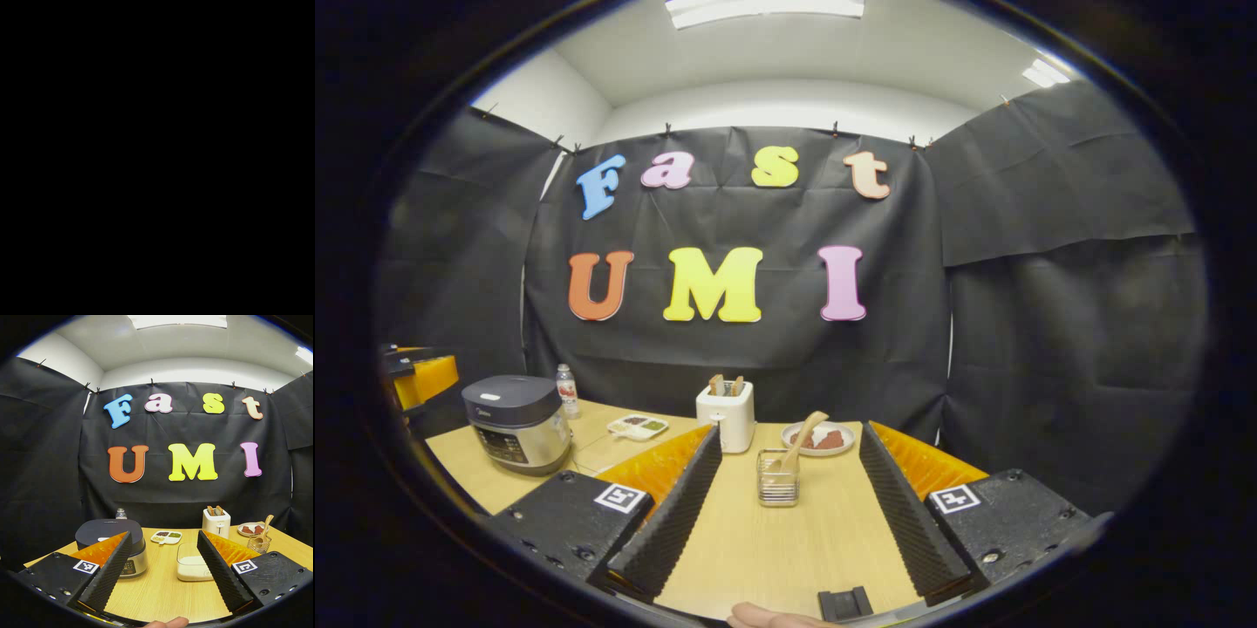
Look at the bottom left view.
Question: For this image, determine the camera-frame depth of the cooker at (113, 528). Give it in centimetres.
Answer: Approx. 41.6 cm

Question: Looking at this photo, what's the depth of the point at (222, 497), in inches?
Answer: Approx. 34.9 in

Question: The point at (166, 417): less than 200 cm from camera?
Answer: Yes

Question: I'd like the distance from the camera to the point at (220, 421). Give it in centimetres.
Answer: Approx. 94.3 cm

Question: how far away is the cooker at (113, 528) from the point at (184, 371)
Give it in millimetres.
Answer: Approx. 1610 mm

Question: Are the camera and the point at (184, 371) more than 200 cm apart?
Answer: No

